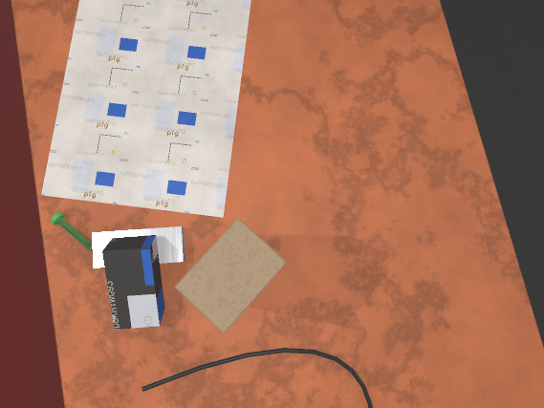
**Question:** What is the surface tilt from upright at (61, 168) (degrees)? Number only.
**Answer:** 90

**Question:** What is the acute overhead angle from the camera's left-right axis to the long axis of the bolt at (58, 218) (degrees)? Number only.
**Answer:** 39

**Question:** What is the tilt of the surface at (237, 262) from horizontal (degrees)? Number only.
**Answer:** 0

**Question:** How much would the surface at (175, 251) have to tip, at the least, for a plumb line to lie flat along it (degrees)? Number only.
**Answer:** 90

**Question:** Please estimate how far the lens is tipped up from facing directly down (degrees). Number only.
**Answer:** 9

